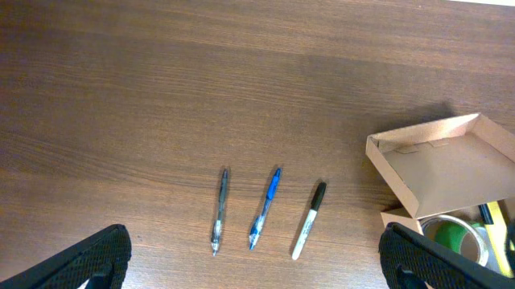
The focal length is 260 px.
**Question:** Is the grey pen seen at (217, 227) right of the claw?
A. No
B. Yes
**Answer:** A.

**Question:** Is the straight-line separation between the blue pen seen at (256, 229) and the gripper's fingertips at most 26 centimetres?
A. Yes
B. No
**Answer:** B.

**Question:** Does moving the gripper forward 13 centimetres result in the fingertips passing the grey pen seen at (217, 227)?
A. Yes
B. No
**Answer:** B.

